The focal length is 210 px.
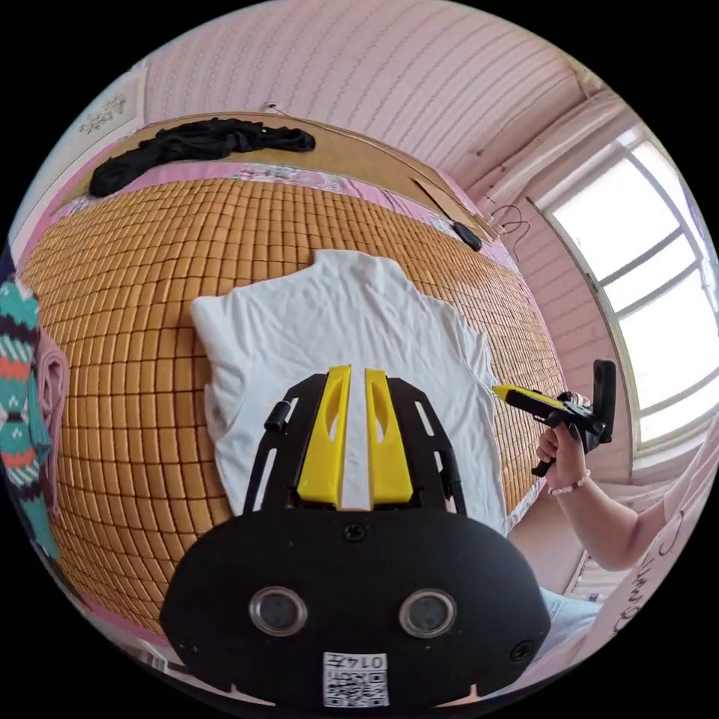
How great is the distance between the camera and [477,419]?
15.19 inches

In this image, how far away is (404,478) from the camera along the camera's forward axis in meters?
0.065

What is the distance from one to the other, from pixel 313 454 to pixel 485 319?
0.634 m

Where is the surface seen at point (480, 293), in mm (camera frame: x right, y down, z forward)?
(377, -230, 592)

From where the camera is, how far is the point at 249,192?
333mm

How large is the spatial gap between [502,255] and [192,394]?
4.639 feet

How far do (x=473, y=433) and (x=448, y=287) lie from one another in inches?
14.44

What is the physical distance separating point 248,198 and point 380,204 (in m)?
0.383

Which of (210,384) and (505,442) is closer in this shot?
(210,384)

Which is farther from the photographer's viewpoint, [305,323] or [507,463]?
[507,463]

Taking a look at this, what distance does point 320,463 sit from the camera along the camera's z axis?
0.069 meters

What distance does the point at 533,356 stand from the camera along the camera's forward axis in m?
0.665

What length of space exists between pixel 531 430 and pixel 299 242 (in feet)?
2.529

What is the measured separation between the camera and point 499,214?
4.487 feet

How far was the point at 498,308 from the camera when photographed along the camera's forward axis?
627mm

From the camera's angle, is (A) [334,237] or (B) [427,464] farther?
(A) [334,237]

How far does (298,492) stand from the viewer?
0.199 feet

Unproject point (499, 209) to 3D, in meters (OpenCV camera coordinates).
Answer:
(1.225, -1.396, 1.323)

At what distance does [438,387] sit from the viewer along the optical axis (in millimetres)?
370

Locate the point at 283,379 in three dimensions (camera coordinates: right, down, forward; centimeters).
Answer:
(-10.2, 1.7, 25.7)

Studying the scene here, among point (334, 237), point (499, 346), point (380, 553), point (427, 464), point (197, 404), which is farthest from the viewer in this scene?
point (499, 346)

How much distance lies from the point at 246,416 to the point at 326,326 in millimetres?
170

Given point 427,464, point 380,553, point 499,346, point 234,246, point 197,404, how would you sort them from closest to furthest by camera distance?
1. point 380,553
2. point 427,464
3. point 197,404
4. point 234,246
5. point 499,346
